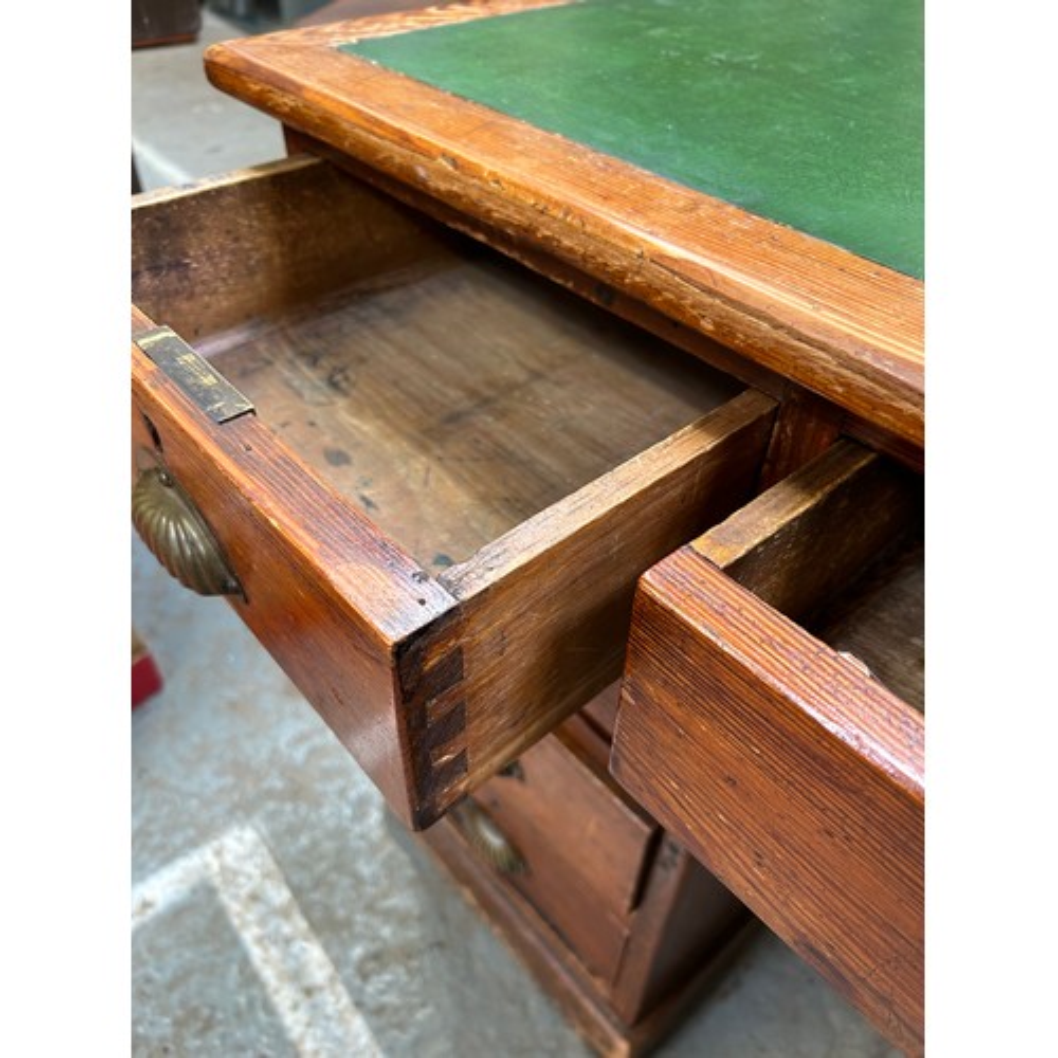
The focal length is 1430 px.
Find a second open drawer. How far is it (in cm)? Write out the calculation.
Pixel: (413, 462)
Edges: (134, 214), (623, 652)
Size in the image = √((623 − 134)² + (652 − 214)²) = 656 px
Real size ≈ 35.5 cm
Distance from the camera = focal length × real size / size in the image = 1430 × 35.5 / 656 = 77.4 cm
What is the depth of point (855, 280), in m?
0.64
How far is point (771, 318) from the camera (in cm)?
63.4
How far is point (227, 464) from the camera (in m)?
0.64
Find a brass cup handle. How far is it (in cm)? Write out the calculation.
Pixel: (180, 534)
Edges: (140, 472), (221, 593)
Size in the image = √((221 − 140)² + (593 − 472)²) = 146 px
Real size ≈ 7.2 cm
Distance from the camera = focal length × real size / size in the image = 1430 × 7.2 / 146 = 70.5 cm
